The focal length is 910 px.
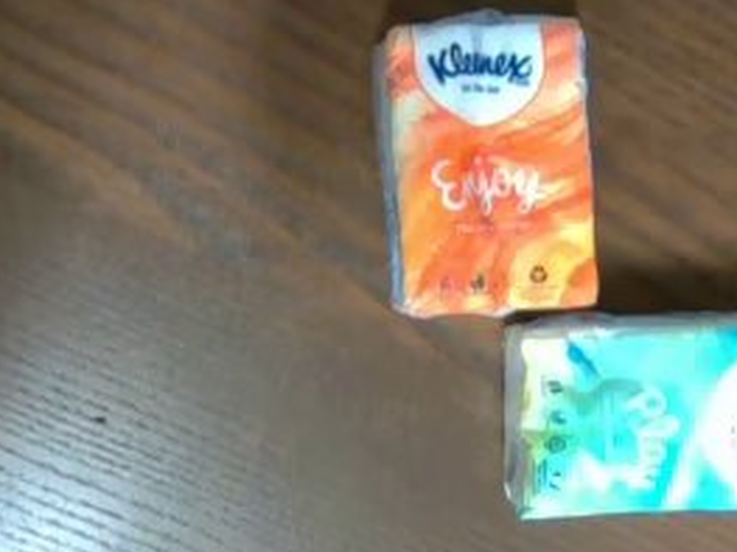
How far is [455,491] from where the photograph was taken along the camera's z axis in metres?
0.266

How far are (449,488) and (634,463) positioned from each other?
0.056 meters

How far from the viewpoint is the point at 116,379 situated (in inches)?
9.99

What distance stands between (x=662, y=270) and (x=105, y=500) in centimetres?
17.5

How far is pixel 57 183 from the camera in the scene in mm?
249

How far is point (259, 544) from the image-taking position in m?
0.261

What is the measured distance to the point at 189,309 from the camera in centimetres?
25.5

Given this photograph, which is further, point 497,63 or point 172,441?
point 172,441

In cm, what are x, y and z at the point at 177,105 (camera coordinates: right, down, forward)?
(-5.3, -4.7, 25.2)

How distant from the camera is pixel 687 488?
0.239m

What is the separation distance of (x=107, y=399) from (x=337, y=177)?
9.0 centimetres

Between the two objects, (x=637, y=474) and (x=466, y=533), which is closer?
(x=637, y=474)

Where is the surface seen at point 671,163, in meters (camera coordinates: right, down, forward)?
(0.088, -0.032, 0.268)

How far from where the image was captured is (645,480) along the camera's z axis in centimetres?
23.7

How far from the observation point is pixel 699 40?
267 mm

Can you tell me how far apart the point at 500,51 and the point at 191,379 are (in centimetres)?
12.2

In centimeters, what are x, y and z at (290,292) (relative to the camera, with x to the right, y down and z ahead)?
(-2.3, 0.5, 25.8)

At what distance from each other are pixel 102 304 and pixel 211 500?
0.210ft

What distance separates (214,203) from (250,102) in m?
0.030

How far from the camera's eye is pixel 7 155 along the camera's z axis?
0.812 feet
